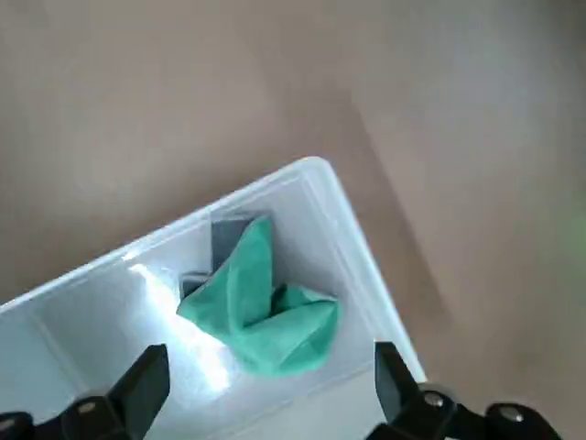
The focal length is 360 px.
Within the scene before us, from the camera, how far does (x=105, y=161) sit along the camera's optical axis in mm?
311

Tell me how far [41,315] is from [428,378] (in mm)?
392

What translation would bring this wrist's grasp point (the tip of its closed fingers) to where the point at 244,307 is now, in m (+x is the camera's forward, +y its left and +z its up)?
(0.138, 0.033, -0.017)

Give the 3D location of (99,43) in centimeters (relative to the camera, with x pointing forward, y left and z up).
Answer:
(29.2, 16.2, 14.8)

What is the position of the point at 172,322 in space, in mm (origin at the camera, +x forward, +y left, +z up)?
(336, 116, -96)

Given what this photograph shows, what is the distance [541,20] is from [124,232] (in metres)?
0.427

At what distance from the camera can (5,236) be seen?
315 millimetres

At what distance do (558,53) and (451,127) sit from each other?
119 mm

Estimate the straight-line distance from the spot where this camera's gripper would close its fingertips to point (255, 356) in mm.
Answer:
162

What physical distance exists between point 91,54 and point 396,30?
263mm

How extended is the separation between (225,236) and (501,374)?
0.340 m

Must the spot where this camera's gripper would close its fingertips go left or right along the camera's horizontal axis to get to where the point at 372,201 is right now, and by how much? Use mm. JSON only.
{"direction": "right", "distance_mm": 83}

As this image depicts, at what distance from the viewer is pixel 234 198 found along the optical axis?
0.323 meters

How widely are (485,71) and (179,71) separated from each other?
0.910 ft

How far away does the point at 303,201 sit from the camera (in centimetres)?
33.0

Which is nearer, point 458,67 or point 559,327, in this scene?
point 458,67

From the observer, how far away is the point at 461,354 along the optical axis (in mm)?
383

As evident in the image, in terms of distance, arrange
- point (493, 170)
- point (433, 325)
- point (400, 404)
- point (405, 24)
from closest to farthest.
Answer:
point (400, 404) → point (405, 24) → point (493, 170) → point (433, 325)

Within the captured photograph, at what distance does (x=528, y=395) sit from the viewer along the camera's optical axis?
0.400 meters

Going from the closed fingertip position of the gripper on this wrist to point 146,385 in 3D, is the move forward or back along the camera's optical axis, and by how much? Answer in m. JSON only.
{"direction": "back", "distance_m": 0.037}

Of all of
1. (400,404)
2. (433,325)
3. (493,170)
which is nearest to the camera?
(400,404)

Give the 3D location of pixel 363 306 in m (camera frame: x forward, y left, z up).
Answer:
(0.355, -0.069, -0.085)

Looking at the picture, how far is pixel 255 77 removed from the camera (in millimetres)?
309

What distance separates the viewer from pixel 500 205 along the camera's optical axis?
35.3cm

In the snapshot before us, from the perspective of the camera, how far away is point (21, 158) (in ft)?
0.998

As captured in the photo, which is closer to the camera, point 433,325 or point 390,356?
point 390,356

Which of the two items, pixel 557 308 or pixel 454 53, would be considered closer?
pixel 454 53
